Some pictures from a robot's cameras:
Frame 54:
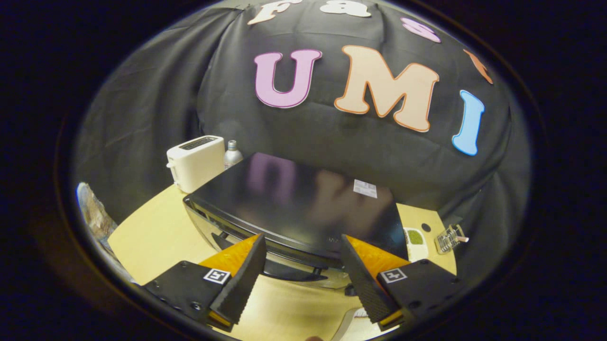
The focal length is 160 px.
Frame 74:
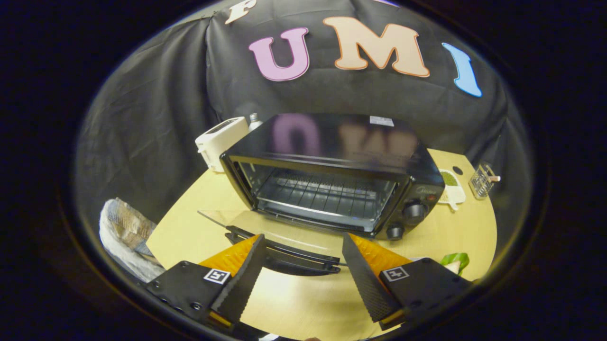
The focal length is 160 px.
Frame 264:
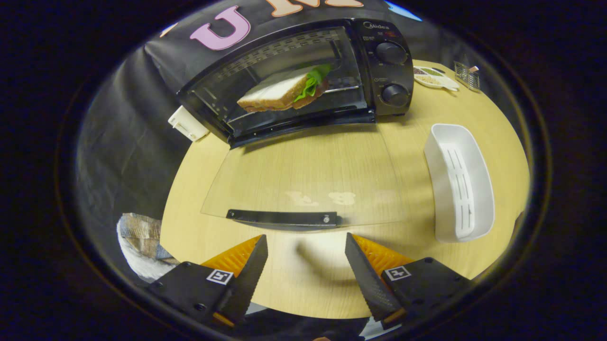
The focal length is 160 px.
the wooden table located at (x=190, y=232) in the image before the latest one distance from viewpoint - 33.3 cm.
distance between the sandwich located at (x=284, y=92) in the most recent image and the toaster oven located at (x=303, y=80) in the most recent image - 3.4 cm.
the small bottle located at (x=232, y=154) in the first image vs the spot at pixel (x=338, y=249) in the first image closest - The spot at pixel (x=338, y=249) in the first image.
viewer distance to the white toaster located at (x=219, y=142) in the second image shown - 46.3 cm.
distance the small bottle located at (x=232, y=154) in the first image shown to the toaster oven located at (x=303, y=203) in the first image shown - 31.4 cm.
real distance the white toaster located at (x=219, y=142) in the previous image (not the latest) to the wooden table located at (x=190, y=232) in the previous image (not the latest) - 35.4 cm.
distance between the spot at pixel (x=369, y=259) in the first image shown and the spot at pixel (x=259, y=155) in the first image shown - 32.1 cm.
